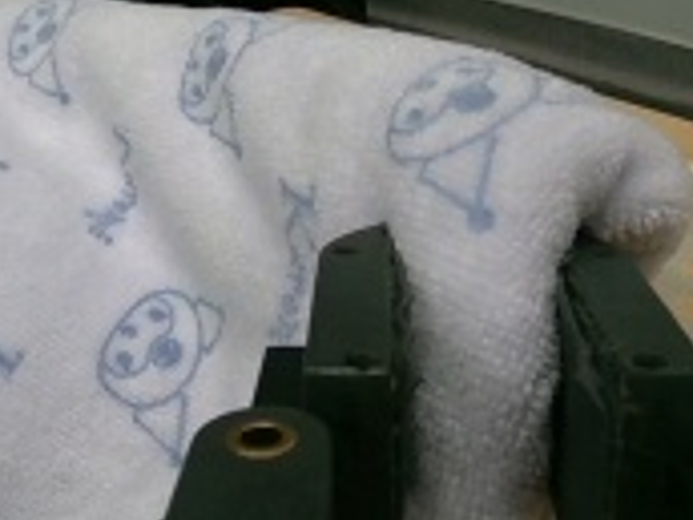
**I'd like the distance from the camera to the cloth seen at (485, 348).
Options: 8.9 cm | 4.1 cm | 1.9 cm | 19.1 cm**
8.9 cm

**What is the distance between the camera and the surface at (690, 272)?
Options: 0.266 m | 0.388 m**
0.266 m

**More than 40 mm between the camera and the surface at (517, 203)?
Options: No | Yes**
Yes

